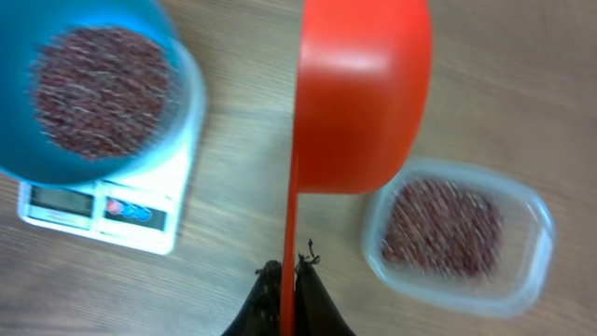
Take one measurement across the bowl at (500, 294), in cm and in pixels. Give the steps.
Real span ≈ 16.2 cm
Opposite edges: (440, 307), (475, 166)
Apparent span = sqrt((475 - 440)^2 + (307 - 166)^2) = 145 px
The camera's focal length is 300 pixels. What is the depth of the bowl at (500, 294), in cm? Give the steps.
Distance = focal length * real span / apparent span = 300 * 16.2 / 145 = 33.5 cm
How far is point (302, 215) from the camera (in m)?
0.326
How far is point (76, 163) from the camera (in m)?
0.255
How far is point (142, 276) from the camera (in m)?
0.322
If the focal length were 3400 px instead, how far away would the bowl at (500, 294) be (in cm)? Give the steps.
Distance = focal length * real span / apparent span = 3400 * 16.2 / 145 = 379.9 cm
